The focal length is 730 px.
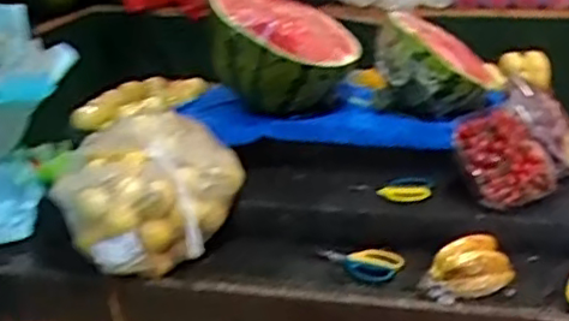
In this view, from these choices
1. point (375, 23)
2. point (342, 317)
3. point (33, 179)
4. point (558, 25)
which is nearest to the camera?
point (342, 317)

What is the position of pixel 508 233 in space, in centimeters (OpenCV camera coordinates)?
(33.0, 10.8, 106.6)

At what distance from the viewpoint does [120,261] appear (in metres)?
1.122

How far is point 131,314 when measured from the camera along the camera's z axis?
3.656 ft

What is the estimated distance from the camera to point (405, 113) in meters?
1.282

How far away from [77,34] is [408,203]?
1.788 m

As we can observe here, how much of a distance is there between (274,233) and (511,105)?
0.443m

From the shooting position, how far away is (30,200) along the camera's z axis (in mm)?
1356

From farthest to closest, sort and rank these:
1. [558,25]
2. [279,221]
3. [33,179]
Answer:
[558,25]
[33,179]
[279,221]

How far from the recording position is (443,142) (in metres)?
1.200

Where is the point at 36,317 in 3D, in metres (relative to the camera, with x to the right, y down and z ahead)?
(-0.399, 0.254, 1.197)

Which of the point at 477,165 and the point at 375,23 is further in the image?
the point at 375,23

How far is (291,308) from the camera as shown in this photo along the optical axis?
106.0cm

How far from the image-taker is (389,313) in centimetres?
102.6

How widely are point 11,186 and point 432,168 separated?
2.494 feet

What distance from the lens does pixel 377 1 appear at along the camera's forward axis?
8.198ft

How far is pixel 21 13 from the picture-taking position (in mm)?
1371

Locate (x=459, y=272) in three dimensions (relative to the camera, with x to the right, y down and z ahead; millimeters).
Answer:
(245, 157, 1017)

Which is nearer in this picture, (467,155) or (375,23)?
(467,155)

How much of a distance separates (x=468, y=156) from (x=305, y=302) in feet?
1.089

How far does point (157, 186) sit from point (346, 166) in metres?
0.326

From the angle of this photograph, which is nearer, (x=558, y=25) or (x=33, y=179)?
(x=33, y=179)

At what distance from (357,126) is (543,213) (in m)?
0.371
